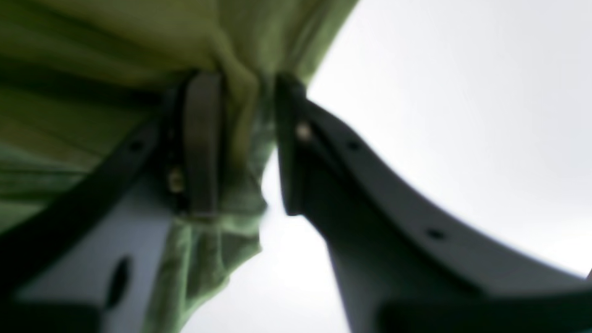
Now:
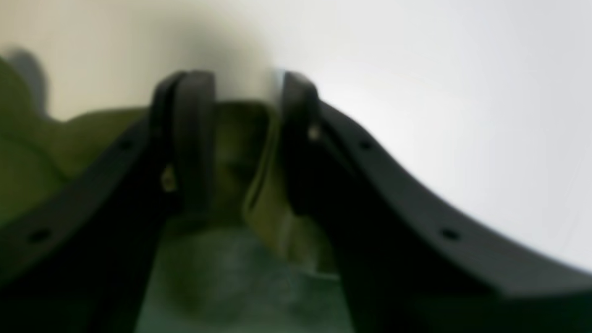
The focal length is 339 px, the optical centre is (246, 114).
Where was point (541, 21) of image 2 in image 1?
out of view
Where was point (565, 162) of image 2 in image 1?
out of view
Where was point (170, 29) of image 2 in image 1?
out of view
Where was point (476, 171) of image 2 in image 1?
out of view
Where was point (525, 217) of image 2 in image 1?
out of view
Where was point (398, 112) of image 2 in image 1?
out of view
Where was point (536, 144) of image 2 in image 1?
out of view
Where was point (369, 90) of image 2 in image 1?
out of view
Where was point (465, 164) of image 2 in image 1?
out of view
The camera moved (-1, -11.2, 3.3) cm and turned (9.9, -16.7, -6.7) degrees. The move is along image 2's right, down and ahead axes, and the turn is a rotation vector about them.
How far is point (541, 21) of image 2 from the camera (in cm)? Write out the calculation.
Same point in image 1: out of view, so can't triangulate
Estimated depth ≈ 11.9 cm
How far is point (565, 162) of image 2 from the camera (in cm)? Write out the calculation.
Same point in image 1: out of view, so can't triangulate
Estimated depth ≈ 11.9 cm
